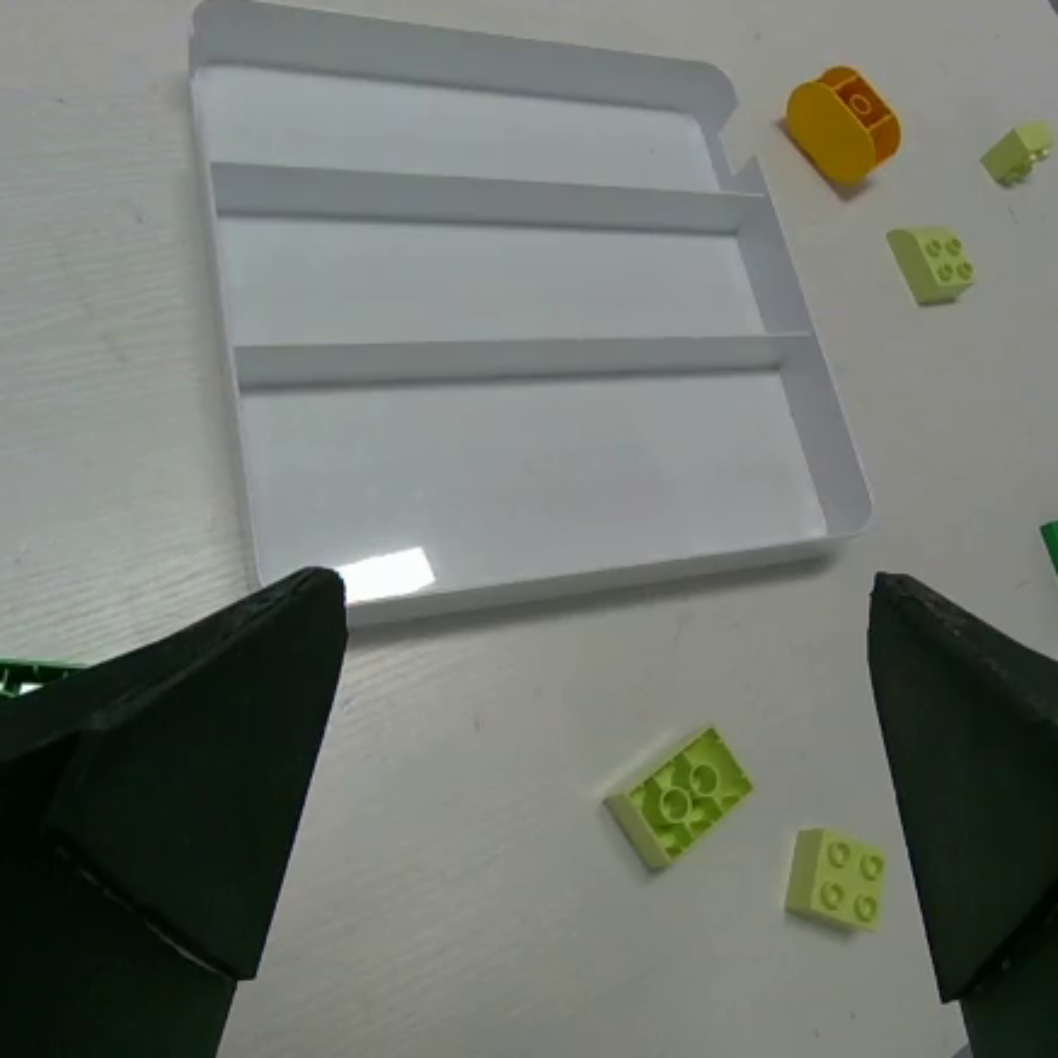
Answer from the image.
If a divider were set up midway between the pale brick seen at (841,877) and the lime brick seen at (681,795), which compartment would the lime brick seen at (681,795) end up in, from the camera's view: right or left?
Left
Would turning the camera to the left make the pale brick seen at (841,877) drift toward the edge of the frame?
Yes
